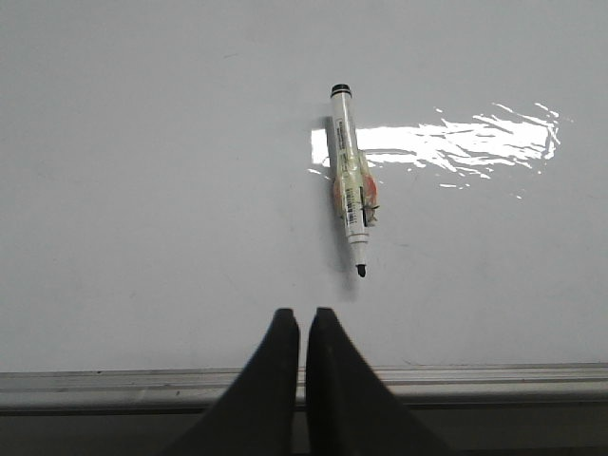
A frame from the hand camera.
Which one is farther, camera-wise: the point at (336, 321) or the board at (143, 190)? The board at (143, 190).
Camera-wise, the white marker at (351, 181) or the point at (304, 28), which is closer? The white marker at (351, 181).
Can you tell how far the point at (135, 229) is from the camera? 31.4 centimetres.
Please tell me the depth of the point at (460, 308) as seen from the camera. 30.4 centimetres.
